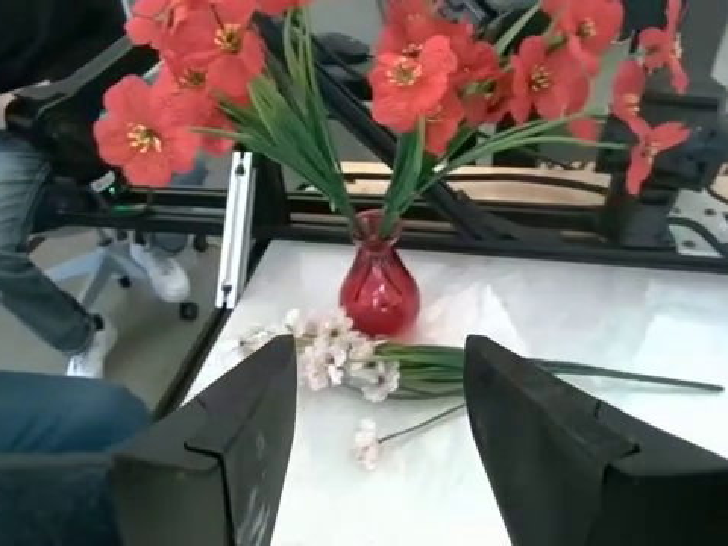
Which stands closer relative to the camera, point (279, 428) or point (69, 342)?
point (279, 428)

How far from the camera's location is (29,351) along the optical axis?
152.4 centimetres

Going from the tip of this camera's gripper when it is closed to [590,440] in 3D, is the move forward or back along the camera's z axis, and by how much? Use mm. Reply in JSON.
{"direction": "back", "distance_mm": 45}

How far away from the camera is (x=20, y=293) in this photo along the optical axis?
3.984ft

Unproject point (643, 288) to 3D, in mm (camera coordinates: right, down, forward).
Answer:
(245, 14, 442)

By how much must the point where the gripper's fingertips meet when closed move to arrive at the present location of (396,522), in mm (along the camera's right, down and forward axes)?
(16, 135, 193)

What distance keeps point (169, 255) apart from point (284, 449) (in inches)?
64.86

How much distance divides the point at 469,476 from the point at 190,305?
1.49 meters

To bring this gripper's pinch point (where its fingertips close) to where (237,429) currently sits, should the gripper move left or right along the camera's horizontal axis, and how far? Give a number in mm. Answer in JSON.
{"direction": "left", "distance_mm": 21}

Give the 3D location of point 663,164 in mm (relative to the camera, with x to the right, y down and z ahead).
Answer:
(240, -87, 404)

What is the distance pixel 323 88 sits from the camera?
0.41 m

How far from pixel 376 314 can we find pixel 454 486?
13.8cm

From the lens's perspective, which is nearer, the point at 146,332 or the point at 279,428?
the point at 279,428

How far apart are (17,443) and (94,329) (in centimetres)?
99.3

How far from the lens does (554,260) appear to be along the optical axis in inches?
18.80

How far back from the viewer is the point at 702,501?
0.152 feet

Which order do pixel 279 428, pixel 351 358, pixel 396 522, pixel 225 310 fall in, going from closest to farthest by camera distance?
pixel 279 428 < pixel 396 522 < pixel 351 358 < pixel 225 310

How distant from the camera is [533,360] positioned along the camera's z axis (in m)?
0.38

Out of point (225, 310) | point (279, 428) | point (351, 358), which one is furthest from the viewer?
point (225, 310)

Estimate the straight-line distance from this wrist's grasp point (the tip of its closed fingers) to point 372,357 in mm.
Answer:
252

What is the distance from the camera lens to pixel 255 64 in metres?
0.19

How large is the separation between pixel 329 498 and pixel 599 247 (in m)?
0.33

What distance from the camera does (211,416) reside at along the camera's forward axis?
67 millimetres

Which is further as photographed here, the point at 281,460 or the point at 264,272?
the point at 264,272

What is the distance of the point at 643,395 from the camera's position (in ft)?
1.19

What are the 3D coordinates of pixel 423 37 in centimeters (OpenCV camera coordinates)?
(2.6, -10.4, 21.7)

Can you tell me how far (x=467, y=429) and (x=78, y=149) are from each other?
1.603 ft
